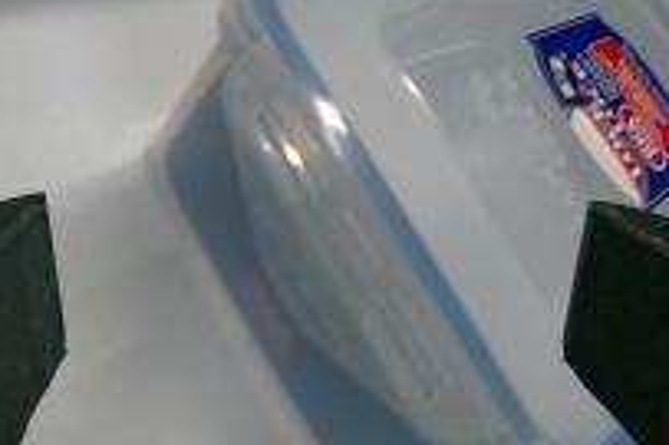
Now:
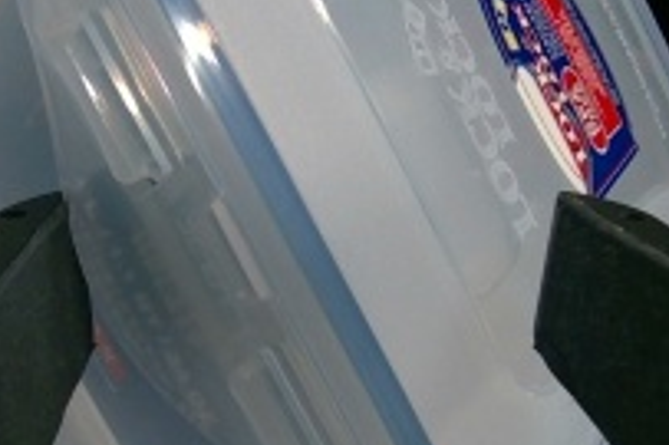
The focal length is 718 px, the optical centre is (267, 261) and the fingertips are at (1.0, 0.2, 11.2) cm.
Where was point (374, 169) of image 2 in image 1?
[453, 187]
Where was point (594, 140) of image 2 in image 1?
[652, 159]
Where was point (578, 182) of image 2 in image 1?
[632, 193]
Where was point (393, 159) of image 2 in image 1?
[467, 180]
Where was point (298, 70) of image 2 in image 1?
[401, 129]
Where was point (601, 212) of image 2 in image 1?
[637, 222]
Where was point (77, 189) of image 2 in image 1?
[259, 214]
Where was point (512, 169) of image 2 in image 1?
[567, 184]
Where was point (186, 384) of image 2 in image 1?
[336, 339]
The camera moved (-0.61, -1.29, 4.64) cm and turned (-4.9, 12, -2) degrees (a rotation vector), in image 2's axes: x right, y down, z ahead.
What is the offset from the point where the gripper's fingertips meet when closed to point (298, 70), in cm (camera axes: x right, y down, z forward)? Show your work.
Same point in image 1: (401, 129)
Lens distortion: small
With the camera's turn undone = (401, 129) rotated by (4.9, -12, 2) degrees = (256, 69)
Disparity in x = 256 - 298 = -42 px
Pixels from centre = 256 - 267 = -11 px
Depth = (focal length * move right - pixels from centre * move ahead) / disparity = (718 * (-0.61) - (-11) * 4.64) / (-42) = (-437.98 - (-51.04)) / (-42) = -386.94 / (-42) = 9.2 cm
Right of the camera = (x - centre x) * depth / focal length = (298 - 267) * 9.2 / 718 = 0.4 cm
Down from the camera = (y - centre y) * depth / focal length = (70 - 261) * 9.2 / 718 = -2.4 cm
Offset = (right, down, depth) - fingertips = (0.4, -2.4, 9.2) - (1.0, 0.2, 11.2) = (-0.6, -2.6, -2.0) cm
If I closed now, would that point be between the fingertips? no
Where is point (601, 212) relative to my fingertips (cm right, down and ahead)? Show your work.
Same point in image 1: (637, 222)
Lens distortion: small
With the camera's turn undone = (637, 222) rotated by (4.9, -12, 2) degrees = (467, 175)
Disparity in x = 467 - 601 = -134 px
Pixels from centre = 467 - 267 = 200 px
Depth = (focal length * move right - pixels from centre * move ahead) / disparity = (718 * (-0.61) - 200 * 4.64) / (-134) = (-437.98 - 928) / (-134) = -1365.98 / (-134) = 10.2 cm
Right of the camera = (x - centre x) * depth / focal length = (601 - 267) * 10.2 / 718 = 4.7 cm
Down from the camera = (y - centre y) * depth / focal length = (212 - 261) * 10.2 / 718 = -0.7 cm
Offset = (right, down, depth) - fingertips = (4.7, -0.7, 10.2) - (1.0, 0.2, 11.2) = (3.7, -0.9, -1.0) cm
If I closed now, would that point be between the fingertips? maybe
